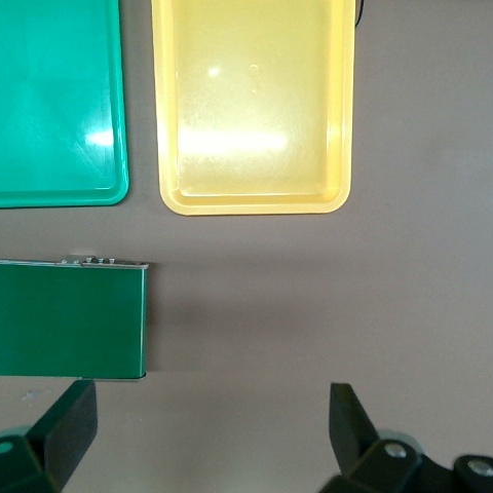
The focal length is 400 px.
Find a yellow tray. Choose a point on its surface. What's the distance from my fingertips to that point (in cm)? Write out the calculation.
Where the fingertips would meet: pixel (216, 392), depth ~ 16.4 cm
Yellow tray: pixel (255, 72), depth ~ 54.7 cm
Ahead = object depth - fingertip depth = 54.7 - 16.4 = 38.3 cm
Right of the fingertips ~ 2.8 cm
Down from the fingertips ~ -30.2 cm
Total distance = sqrt(ahead**2 + right**2 + down**2) = sqrt(38.3**2 + 2.8**2 + (-30.2)**2) = 48.9 cm
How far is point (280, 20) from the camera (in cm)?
53.8
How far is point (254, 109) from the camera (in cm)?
55.4
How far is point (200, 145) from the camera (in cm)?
55.6
